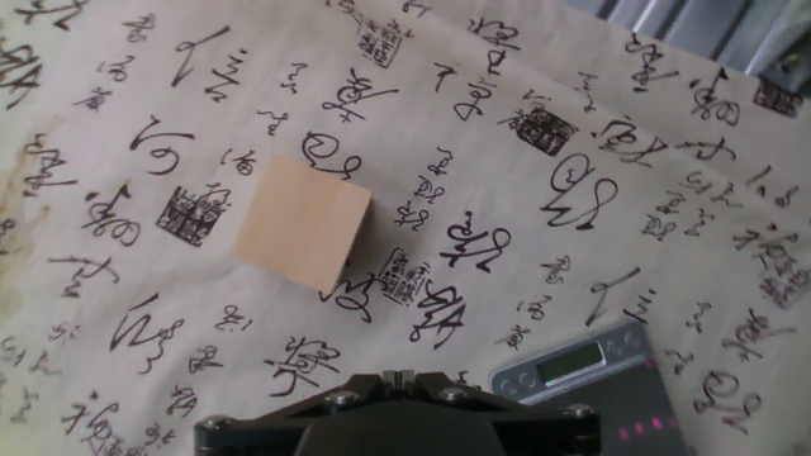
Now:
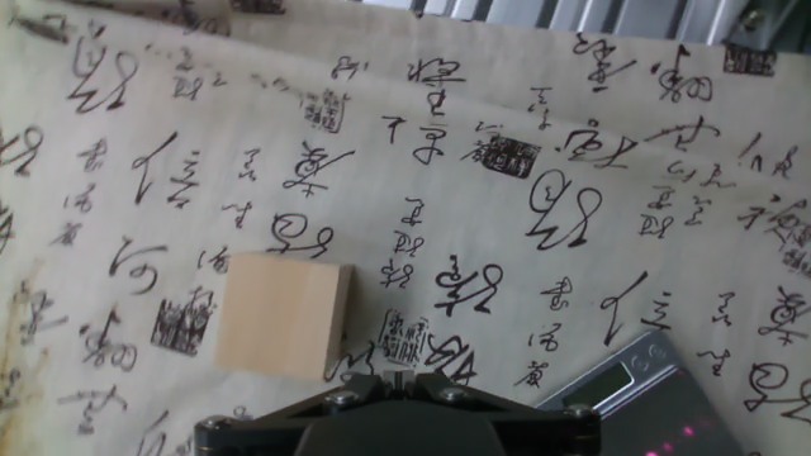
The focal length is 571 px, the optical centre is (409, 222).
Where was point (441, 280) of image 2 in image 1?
[452, 232]
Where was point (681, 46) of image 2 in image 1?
[722, 69]
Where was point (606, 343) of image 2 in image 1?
[587, 324]
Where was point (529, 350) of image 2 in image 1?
[516, 314]
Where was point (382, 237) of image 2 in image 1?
[405, 178]
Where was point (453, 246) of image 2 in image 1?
[470, 203]
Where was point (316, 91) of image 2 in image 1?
[378, 21]
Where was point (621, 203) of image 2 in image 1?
[633, 200]
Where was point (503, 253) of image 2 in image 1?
[515, 221]
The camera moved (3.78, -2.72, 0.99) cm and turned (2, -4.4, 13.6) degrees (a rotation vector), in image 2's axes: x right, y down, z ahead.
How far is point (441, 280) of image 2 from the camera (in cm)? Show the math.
Same point in image 1: (452, 232)
Lens distortion: small
Corrected for the turn = (452, 232) rotated by (-2, 4.4, -13.6) degrees = (500, 236)
Disparity in x = 500 − 441 = 59 px
Pixels from centre = 500 − 409 = 91 px
Depth = (focal length × move right − pixels from centre × move ahead) ÷ disparity = (571 × 3.78 − 91 × 0.99) ÷ 59 = (2158.38 − 90.09) ÷ 59 = 2068.29 ÷ 59 = 35.1 cm
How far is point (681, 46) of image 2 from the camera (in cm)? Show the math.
Same point in image 1: (722, 69)
Lens distortion: small
Corrected for the turn = (722, 69) rotated by (-2, 4.4, -13.6) degrees = (732, 7)
Disparity in x = 732 − 681 = 51 px
Pixels from centre = 732 − 409 = 323 px
Depth = (focal length × move right − pixels from centre × move ahead) ÷ disparity = (571 × 3.78 − 323 × 0.99) ÷ 51 = (2158.38 − 319.77) ÷ 51 = 1838.61 ÷ 51 = 36.1 cm
